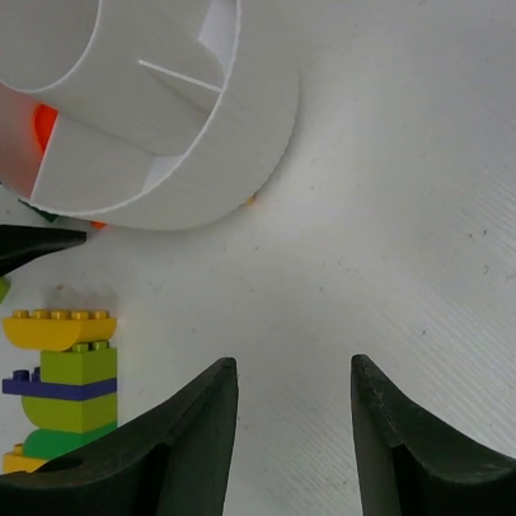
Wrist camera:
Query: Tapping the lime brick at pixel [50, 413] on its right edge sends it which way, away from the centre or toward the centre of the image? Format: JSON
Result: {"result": "away from the centre"}
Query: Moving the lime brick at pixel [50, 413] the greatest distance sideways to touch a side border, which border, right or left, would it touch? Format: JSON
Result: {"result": "right"}
